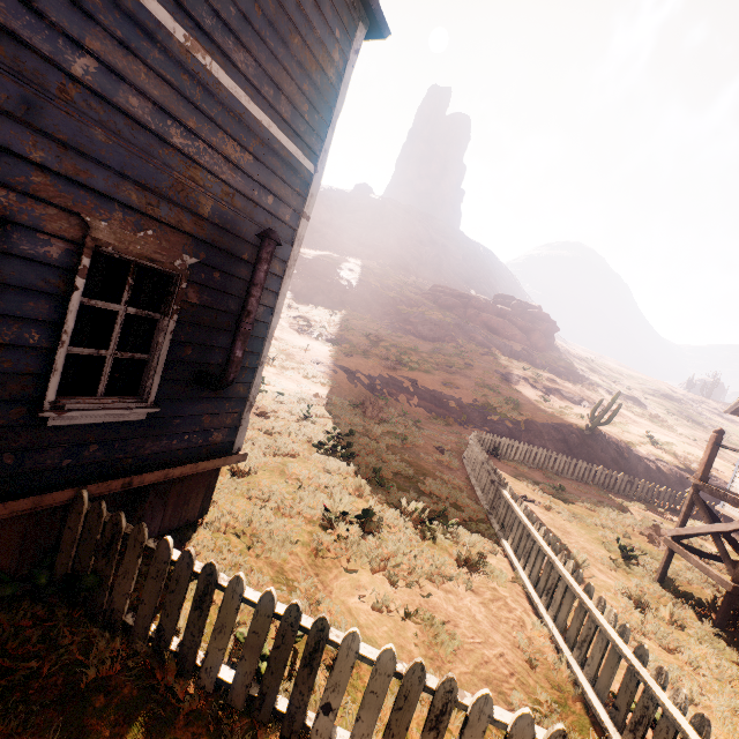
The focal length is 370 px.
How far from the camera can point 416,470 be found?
10703mm

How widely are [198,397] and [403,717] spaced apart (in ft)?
11.7

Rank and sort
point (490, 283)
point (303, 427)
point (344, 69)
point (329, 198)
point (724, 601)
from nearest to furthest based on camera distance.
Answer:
point (344, 69) → point (724, 601) → point (303, 427) → point (329, 198) → point (490, 283)

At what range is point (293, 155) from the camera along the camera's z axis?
4.50 metres

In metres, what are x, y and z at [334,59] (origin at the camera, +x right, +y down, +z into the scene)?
(-0.44, -3.85, 4.59)

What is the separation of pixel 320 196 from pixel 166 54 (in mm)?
66703

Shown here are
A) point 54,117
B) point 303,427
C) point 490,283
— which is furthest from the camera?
point 490,283

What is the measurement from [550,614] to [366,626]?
9.39ft

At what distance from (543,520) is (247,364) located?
29.5 ft

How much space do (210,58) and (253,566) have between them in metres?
5.50

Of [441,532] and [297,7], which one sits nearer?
[297,7]

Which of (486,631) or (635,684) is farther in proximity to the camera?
(486,631)

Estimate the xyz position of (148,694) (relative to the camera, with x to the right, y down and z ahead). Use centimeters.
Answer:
(-176, 258, 294)

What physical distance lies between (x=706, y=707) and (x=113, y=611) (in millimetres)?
7045

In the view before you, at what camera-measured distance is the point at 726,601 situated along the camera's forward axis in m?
6.52

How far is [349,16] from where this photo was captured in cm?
460

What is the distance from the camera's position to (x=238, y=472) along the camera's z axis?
7.21 meters

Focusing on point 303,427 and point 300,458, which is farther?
point 303,427

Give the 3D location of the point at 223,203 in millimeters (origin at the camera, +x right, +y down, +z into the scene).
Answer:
(-1536, -1742, 3885)

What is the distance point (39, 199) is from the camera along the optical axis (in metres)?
2.60

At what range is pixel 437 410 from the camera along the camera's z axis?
70.4 ft

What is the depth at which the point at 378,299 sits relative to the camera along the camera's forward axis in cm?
4316

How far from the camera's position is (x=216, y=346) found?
4.38 metres
